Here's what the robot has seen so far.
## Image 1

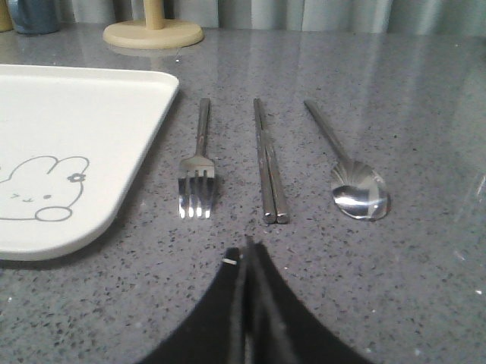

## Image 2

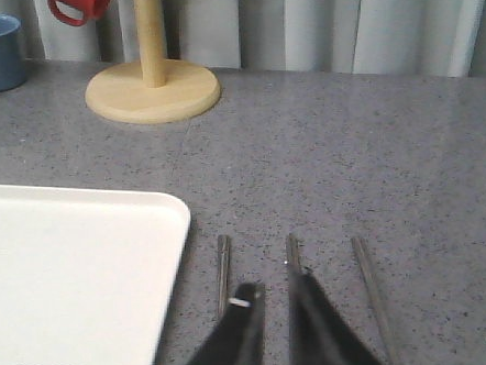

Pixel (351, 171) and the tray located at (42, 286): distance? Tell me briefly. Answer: Approximately 275 mm.
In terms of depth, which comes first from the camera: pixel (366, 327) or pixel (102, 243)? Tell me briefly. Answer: Looks like pixel (366, 327).
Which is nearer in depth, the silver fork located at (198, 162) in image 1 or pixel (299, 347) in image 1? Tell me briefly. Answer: Pixel (299, 347) in image 1 is the nearer one.
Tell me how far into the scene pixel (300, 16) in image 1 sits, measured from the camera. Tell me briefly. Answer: Maybe 639 mm.
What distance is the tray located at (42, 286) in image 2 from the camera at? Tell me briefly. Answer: 377 mm, roughly.
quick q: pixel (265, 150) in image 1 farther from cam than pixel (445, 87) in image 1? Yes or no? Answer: No.
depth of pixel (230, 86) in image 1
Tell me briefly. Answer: That's 408 mm.
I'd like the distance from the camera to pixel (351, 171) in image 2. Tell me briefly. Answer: Depth: 494 mm.
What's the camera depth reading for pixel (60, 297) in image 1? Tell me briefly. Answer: 172 mm, roughly.
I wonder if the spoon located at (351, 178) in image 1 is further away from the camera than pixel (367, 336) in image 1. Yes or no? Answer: Yes.
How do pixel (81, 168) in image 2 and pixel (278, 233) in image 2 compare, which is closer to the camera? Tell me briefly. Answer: Pixel (278, 233) in image 2 is in front.
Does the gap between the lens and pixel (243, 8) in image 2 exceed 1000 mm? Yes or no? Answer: No.
